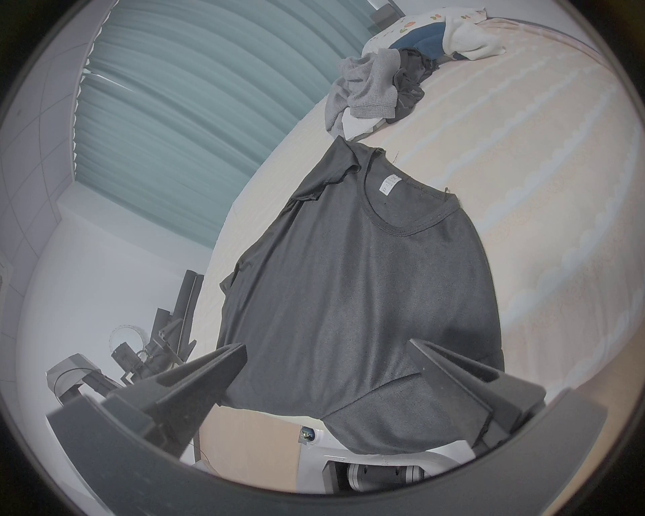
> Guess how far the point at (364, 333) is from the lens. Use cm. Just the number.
16.8
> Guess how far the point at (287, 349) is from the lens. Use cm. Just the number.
23.9
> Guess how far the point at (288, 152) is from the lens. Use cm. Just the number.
75.3
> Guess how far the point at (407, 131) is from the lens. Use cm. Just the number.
23.4
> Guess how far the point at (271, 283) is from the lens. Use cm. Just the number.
34.0
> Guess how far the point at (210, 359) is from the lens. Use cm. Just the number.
6.5
